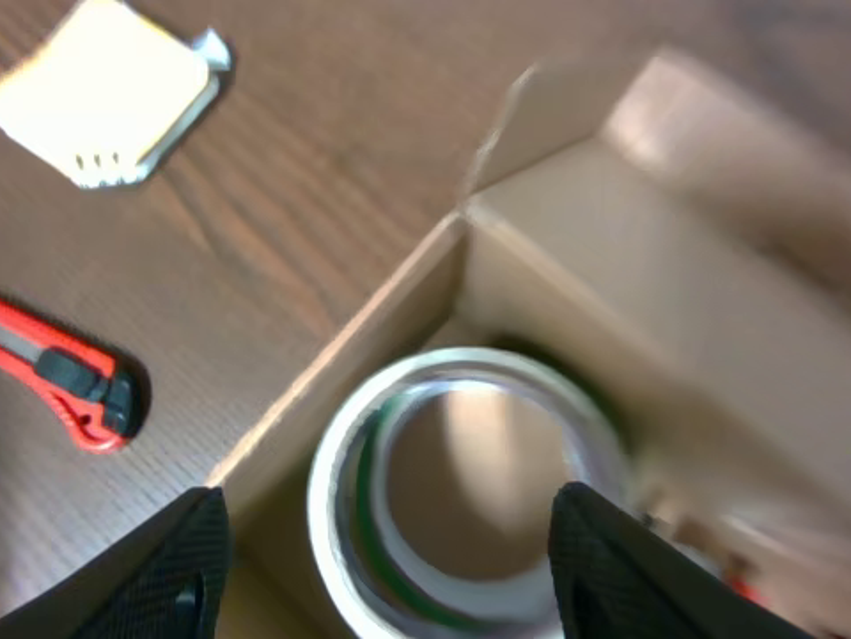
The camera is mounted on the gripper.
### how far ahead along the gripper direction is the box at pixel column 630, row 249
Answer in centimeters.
~9.4 cm.

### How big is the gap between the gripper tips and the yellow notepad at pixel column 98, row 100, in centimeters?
~25.2 cm.

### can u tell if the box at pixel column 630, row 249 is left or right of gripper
Right.

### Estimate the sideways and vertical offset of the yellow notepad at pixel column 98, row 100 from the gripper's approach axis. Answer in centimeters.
13.4 cm to the left; 5.3 cm up.

